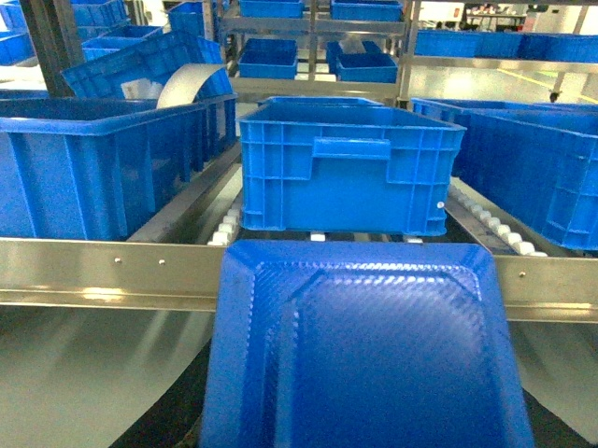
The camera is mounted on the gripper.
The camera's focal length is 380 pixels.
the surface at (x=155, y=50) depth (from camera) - 0.87 meters
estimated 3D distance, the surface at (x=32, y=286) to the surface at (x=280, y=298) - 0.56 meters
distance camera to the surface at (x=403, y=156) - 0.52 meters
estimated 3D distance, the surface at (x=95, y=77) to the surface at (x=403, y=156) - 0.78 meters
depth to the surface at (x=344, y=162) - 0.52 meters
